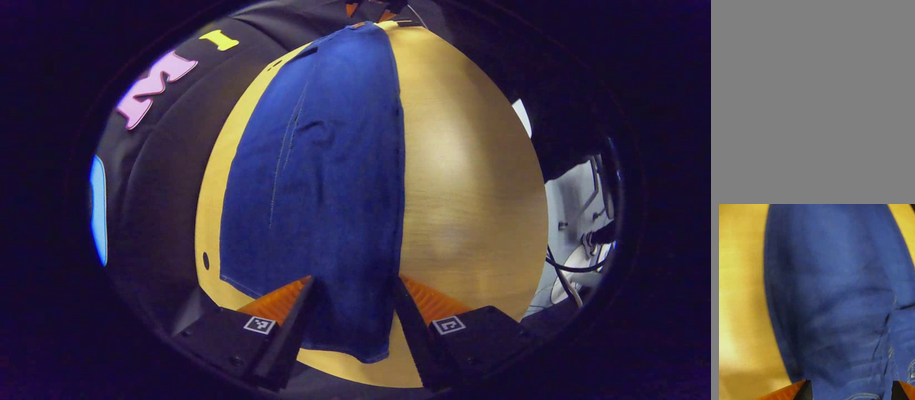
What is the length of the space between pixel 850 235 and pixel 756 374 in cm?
26.9

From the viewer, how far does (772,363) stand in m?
0.155

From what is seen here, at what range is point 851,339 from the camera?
0.658 feet

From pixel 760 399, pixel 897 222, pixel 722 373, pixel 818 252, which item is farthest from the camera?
pixel 897 222

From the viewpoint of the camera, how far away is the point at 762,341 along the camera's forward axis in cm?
15.7

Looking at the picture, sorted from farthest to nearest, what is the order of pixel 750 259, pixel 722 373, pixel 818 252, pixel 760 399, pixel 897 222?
pixel 897 222 > pixel 818 252 > pixel 750 259 > pixel 722 373 > pixel 760 399

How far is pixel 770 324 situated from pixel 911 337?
27.7 cm

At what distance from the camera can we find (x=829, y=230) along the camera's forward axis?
0.782ft

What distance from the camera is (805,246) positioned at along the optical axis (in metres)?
0.212

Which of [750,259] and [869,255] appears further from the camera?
[869,255]

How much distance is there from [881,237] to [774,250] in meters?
0.233

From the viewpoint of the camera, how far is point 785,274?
0.187 meters

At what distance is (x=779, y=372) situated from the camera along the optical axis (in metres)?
0.155

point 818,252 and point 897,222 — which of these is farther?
point 897,222

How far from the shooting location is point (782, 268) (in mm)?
187

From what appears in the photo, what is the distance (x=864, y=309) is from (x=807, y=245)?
0.428ft

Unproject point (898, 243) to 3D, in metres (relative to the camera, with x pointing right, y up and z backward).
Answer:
(0.188, 0.167, -0.336)

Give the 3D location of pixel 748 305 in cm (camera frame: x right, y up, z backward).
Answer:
(-7.2, -0.3, -15.9)

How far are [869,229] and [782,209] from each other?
0.179m

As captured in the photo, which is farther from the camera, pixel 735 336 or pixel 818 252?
pixel 818 252

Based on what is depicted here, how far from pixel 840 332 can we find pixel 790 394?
109 mm

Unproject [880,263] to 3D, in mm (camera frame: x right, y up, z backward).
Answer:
(111, 82, -272)

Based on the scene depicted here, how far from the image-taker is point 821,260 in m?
0.216
